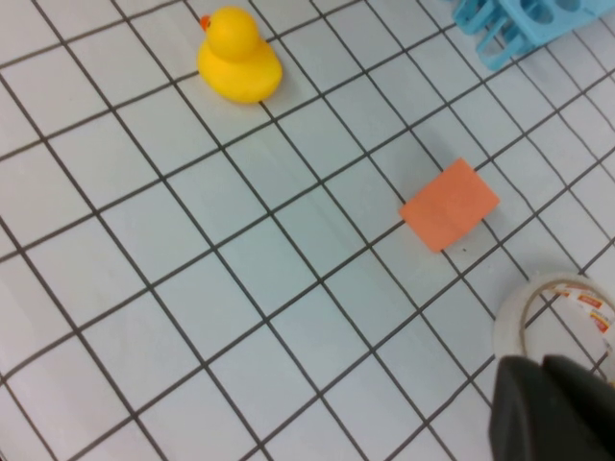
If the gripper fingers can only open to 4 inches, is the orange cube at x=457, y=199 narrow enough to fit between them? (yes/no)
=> yes
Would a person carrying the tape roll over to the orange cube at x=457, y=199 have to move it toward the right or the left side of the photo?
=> left
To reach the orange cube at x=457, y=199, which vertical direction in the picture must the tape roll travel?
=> up
